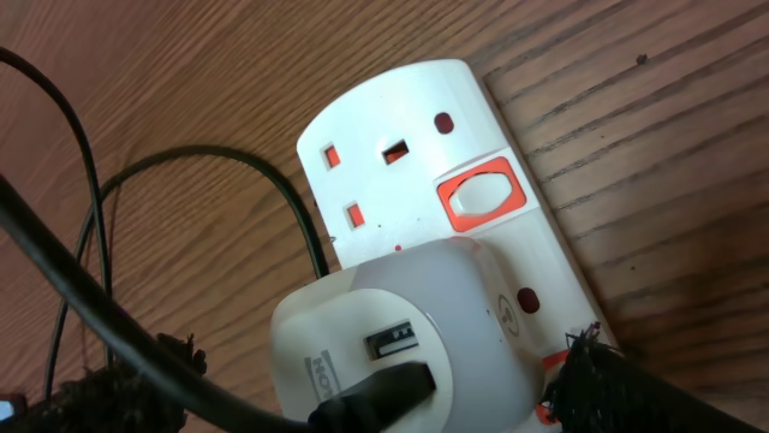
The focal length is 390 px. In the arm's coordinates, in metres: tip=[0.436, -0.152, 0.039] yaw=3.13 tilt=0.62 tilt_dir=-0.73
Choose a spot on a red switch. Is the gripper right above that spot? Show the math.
Red switch: at (552, 362)
Spot straight below the gripper: (380, 358)
Error right in the picture ≈ 0.036 m
Error up in the picture ≈ -0.003 m
Picture right, in the arm's axes = (cos(yaw), sin(yaw)) = (cos(3.13), sin(3.13)) = (-1.000, 0.012)
Picture up, in the arm's axes = (-sin(yaw), cos(yaw)) = (-0.012, -1.000)
Move = error right × picture right + error up × picture up = 0.036 × (-1.000, 0.012) + (-0.003) × (-0.012, -1.000) = (-0.036, 0.003) m
Target = tip + move = (0.436, -0.152) + (-0.036, 0.003) = (0.400, -0.149) m
Distance to move = √((-0.036)² + 0.003²) = 0.036 m
Lined up (within 0.02 m)? 0.036 ≥ 0.02, so no
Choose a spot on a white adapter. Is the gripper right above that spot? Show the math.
White adapter: at (362, 325)
Spot straight below the gripper: (380, 358)
Error right in the picture ≈ 0.000 m
Error up in the picture ≈ 0.011 m
Picture right, in the arm's axes = (cos(yaw), sin(yaw)) = (cos(3.13), sin(3.13)) = (-1.000, 0.012)
Picture up, in the arm's axes = (-sin(yaw), cos(yaw)) = (-0.012, -1.000)
Move = error right × picture right + error up × picture up = 0.000 × (-1.000, 0.012) + 0.011 × (-0.012, -1.000) = (0.000, -0.011) m
Target = tip + move = (0.436, -0.152) + (0.000, -0.011) = (0.436, -0.163) m
Distance to move = √(0.000² + (-0.011)²) = 0.011 m
Lined up (within 0.02 m)? 0.011 < 0.02, so yes
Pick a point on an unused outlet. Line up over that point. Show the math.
Unused outlet: at (362, 181)
Spot straight below the gripper: (380, 358)
Error right in the picture ≈ -0.022 m
Error up in the picture ≈ 0.045 m
Picture right, in the arm's axes = (cos(yaw), sin(yaw)) = (cos(3.13), sin(3.13)) = (-1.000, 0.012)
Picture up, in the arm's axes = (-sin(yaw), cos(yaw)) = (-0.012, -1.000)
Move = error right × picture right + error up × picture up = -0.022 × (-1.000, 0.012) + 0.045 × (-0.012, -1.000) = (0.021, -0.045) m
Target = tip + move = (0.436, -0.152) + (0.021, -0.045) = (0.457, -0.197) m
Distance to move = √(0.021² + (-0.045)²) = 0.050 m
Already lined up (within 0.02 m)? 0.050 ≥ 0.02, so no
